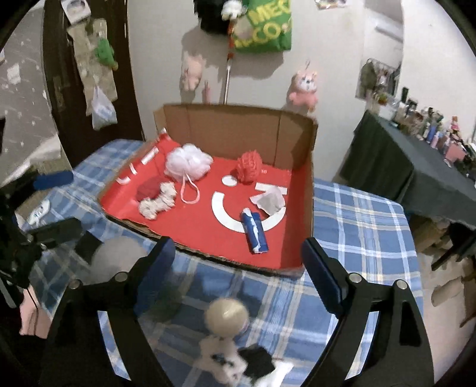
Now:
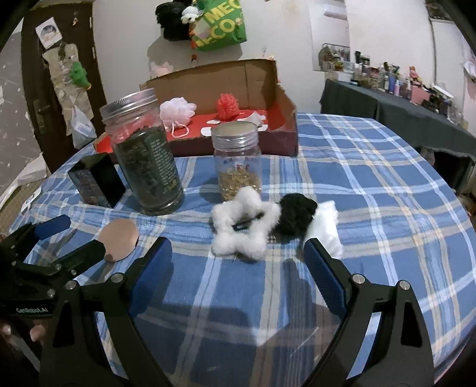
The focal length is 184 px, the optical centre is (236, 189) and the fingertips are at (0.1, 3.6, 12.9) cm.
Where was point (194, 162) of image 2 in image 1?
[195, 266]
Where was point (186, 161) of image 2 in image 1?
[187, 260]
